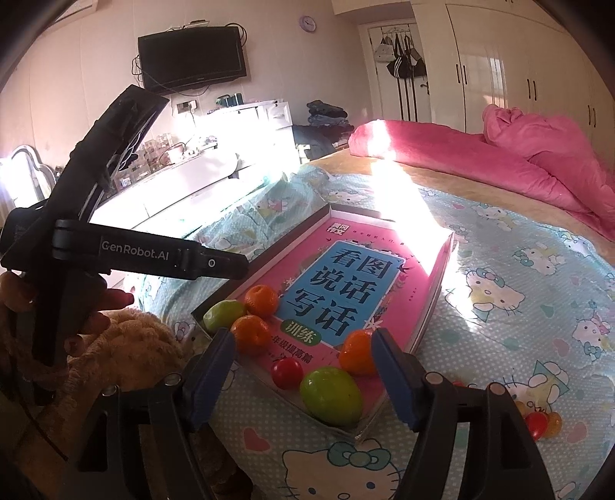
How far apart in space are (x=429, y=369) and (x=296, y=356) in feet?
0.434

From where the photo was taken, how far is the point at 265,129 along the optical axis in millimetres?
1333

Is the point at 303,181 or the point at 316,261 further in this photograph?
the point at 303,181

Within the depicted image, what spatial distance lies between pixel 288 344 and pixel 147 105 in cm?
23.6

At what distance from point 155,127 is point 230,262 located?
5.033 feet

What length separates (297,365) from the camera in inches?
7.64

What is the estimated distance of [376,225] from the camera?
14.76 inches

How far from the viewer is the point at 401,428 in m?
0.153

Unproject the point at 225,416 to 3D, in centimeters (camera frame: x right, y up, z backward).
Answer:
(-8.0, -14.7, -19.3)

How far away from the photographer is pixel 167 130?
43.43 inches

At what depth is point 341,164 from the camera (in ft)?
2.458

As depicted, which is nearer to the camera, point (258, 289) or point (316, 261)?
point (258, 289)

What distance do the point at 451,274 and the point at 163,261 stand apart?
12.55 inches

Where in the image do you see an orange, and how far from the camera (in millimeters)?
[358, 352], 177 millimeters

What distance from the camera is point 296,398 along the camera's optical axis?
18.8 cm

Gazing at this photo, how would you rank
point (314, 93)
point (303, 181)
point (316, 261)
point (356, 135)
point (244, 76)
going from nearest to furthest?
point (316, 261) → point (303, 181) → point (356, 135) → point (244, 76) → point (314, 93)

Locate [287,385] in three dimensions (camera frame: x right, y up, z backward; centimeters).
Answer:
(-1.5, -9.9, -18.3)

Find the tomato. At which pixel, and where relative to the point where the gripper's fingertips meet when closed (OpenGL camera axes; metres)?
(286, 373), offset (-0.016, -0.052, -0.057)

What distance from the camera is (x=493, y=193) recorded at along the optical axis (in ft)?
1.481
